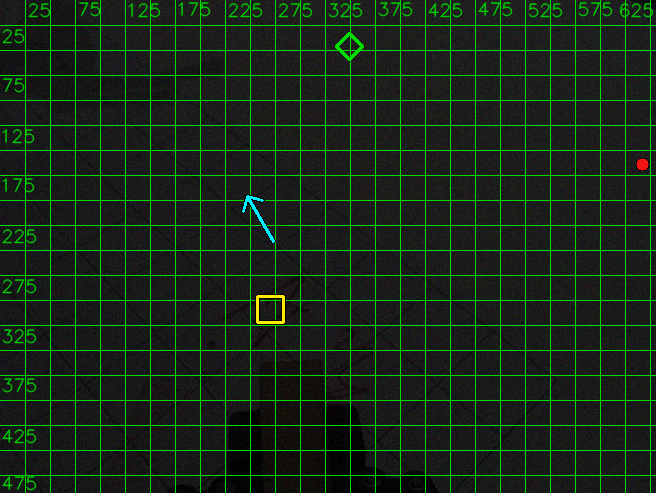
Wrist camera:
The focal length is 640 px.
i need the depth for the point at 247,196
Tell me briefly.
The point at 247,196 has a depth from the camera of 26.1 cm.
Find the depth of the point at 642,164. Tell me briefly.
In this image, the depth of the point at 642,164 is roughly 28.0 cm.
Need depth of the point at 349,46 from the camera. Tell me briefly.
The point at 349,46 lies at roughly 32.1 cm from the camera.
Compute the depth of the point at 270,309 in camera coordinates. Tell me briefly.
The estimated depth of the point at 270,309 from the camera is 23.2 cm.
